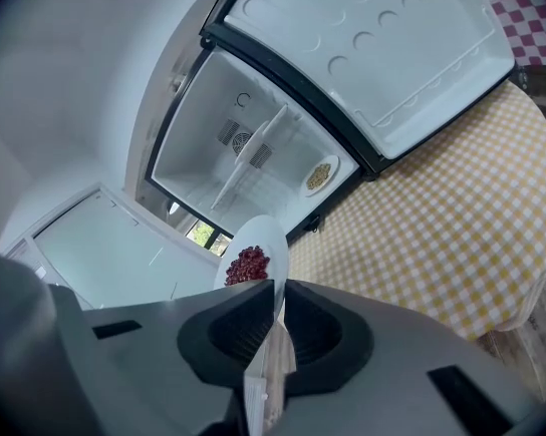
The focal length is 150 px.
Estimate the distance from the camera to the surface at column 199, row 272.
=> Maybe 145.7 cm.
Give me the range from the camera to the surface at column 182, row 95.
=> The camera is 24.9 cm from the surface at column 182, row 95.
Find the distance between the surface at column 168, row 208 and the camera.
=> About 345.9 cm.
